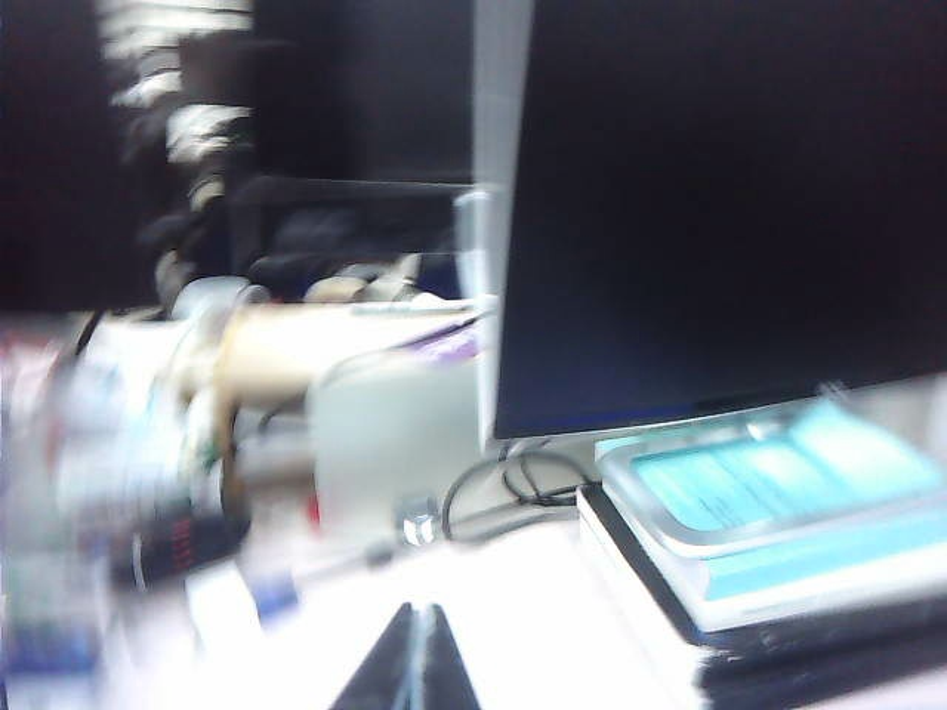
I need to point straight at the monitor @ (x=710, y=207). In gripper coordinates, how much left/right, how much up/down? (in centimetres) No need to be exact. 14 cm right, 4 cm down.
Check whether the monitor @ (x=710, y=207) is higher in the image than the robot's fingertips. Yes.
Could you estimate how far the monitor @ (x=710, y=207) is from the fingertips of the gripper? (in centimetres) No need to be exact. 36 cm.
